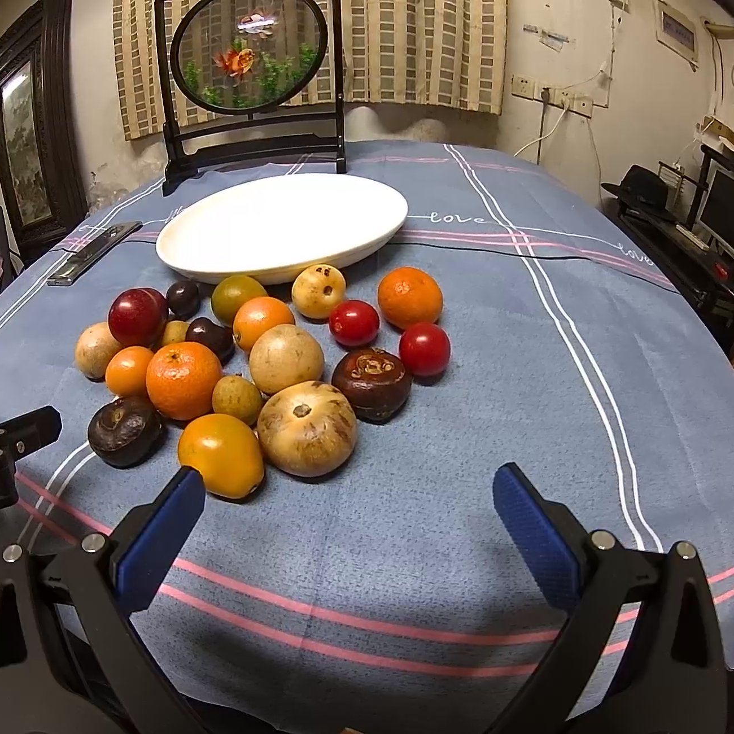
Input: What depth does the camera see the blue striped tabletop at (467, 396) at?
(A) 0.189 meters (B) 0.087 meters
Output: (A)
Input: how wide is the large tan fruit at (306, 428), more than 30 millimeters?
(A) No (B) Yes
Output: (B)
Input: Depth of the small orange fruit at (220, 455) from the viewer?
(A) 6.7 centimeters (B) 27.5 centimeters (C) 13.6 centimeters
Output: (C)
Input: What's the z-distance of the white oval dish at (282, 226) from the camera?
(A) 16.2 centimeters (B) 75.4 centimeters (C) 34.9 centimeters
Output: (C)
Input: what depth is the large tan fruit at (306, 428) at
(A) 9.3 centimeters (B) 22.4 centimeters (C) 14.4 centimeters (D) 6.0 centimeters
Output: (C)
